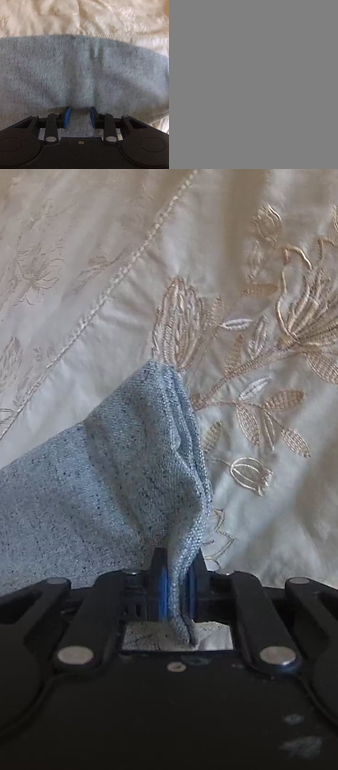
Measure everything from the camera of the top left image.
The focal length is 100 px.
What is the distance between the camera and the cream embroidered bedspread seen at column 94, row 16?
[a] 55.7 centimetres
[b] 15.7 centimetres
[c] 29.6 centimetres
[d] 104.7 centimetres
b
Tell me how far into the scene the grey-blue speckled pants seen at column 66, row 72 sits, measured from the camera.
[a] 23.3 centimetres
[b] 9.5 centimetres
[c] 14.8 centimetres
c
how far away is the grey-blue speckled pants seen at column 66, row 72 from the cream embroidered bedspread seen at column 94, row 16
[a] 5.6 centimetres
[b] 2.6 centimetres
[c] 1.3 centimetres
[d] 11.8 centimetres
d
